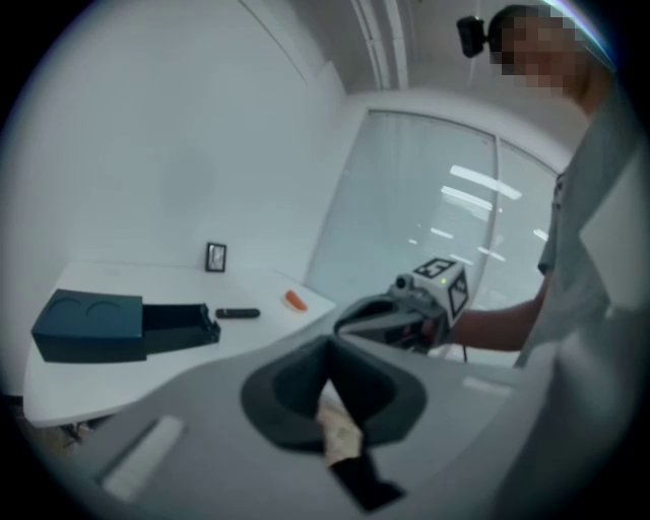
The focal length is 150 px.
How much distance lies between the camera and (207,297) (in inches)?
19.13

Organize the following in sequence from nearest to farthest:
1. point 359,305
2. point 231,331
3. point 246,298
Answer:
point 359,305
point 231,331
point 246,298

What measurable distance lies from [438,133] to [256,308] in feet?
5.330

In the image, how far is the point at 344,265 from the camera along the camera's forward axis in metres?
1.022

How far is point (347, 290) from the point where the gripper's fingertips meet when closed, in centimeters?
91.2

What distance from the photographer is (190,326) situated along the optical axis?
1.140 feet

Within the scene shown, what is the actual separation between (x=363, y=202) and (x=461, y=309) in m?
0.959

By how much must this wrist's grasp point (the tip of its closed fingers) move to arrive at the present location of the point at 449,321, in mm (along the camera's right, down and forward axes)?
(139, 22, 39)

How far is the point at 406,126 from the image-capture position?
0.899 m

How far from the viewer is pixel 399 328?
15.1 centimetres

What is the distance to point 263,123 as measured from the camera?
0.664 metres

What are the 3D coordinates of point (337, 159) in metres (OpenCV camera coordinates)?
(0.080, -0.780, 1.077)

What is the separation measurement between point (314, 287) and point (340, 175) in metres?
0.864

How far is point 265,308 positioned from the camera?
0.600 m

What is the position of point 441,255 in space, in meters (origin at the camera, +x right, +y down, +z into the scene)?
(0.687, -0.023, 0.802)

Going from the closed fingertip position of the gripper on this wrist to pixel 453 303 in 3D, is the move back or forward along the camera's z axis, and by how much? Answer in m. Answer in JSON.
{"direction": "forward", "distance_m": 0.040}

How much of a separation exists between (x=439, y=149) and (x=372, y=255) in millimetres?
927

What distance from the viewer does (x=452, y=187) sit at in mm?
780

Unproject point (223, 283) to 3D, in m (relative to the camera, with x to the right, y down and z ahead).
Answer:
(-0.489, 0.117, 0.638)

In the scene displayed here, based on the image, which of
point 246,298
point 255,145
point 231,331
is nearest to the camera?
point 231,331

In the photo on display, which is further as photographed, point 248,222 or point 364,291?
point 364,291

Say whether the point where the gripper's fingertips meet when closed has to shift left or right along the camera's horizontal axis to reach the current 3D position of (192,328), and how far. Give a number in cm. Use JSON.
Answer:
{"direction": "left", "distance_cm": 41.3}

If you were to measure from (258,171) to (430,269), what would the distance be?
0.965 meters

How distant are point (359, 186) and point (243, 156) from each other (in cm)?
75.8

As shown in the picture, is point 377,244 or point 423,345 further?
point 377,244

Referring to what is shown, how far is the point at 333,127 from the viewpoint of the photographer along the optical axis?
3.588ft

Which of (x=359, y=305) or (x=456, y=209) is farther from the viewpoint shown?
(x=456, y=209)
